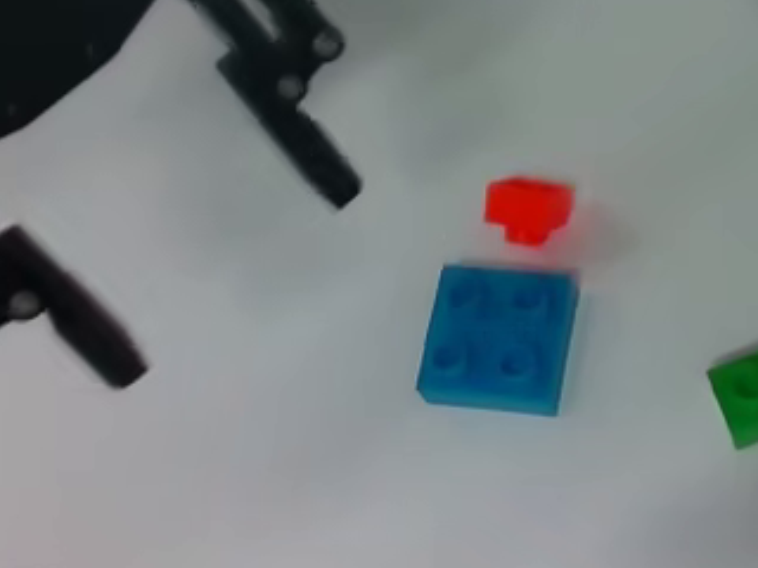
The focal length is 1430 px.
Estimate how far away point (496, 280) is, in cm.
32.5
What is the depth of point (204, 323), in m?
0.353
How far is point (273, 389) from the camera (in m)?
0.339
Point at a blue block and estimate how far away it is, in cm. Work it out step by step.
Pixel: (500, 323)
Edge pixels: (427, 331), (566, 345)
Size in pixels = √((566 - 427)² + (345 - 331)²) = 140 px
True size ≈ 3.2 cm
Depth = focal length · true size / size in pixels = 1430 · 3.2 / 140 = 32.7 cm
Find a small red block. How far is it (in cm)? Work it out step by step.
Pixel: (522, 204)
Edge pixels: (486, 211), (572, 211)
Size in pixels = 572 - 486 = 86 px
True size ≈ 2.0 cm
Depth = focal length · true size / size in pixels = 1430 · 2.0 / 86 = 33.3 cm
